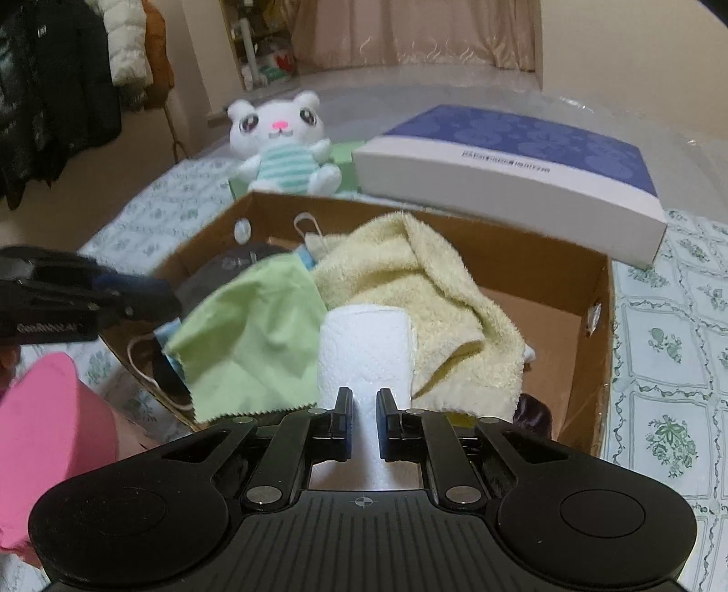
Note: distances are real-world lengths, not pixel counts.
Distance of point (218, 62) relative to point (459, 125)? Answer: It's about 1548 mm.
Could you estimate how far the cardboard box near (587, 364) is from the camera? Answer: I'd estimate 174 mm.
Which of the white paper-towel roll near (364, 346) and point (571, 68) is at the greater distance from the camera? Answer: The farther one is point (571, 68).
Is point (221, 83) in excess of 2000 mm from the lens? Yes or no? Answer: No.
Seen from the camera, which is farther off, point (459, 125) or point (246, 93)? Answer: The more distant is point (246, 93).
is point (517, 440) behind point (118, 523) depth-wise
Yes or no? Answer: Yes.
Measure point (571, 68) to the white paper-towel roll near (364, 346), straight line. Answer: About 1130 mm, straight-line.
